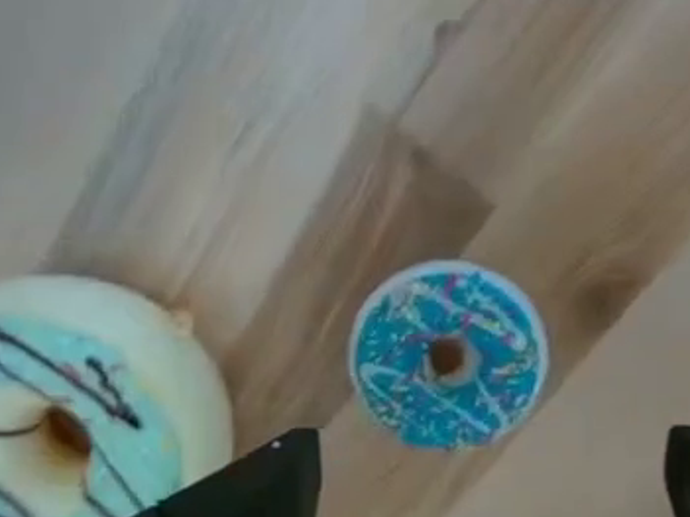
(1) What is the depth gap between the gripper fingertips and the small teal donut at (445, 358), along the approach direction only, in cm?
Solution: The small teal donut at (445, 358) is 5 cm ahead.
